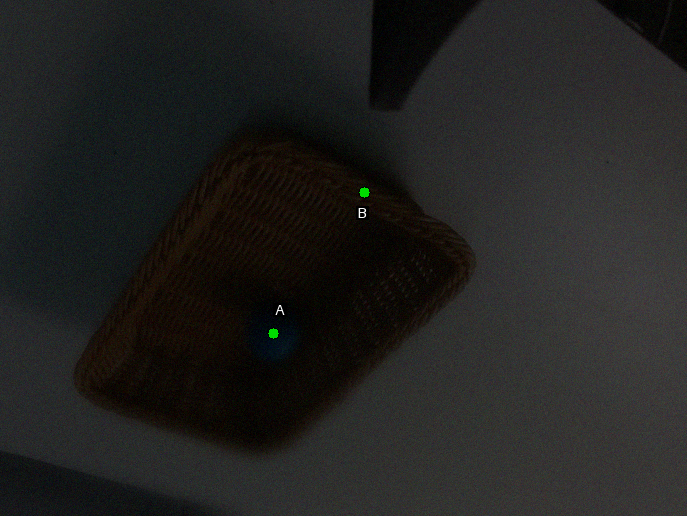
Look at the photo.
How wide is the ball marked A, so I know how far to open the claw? About 1.7 inches
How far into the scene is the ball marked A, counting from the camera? About 19.9 inches
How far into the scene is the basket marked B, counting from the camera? About 16.2 inches
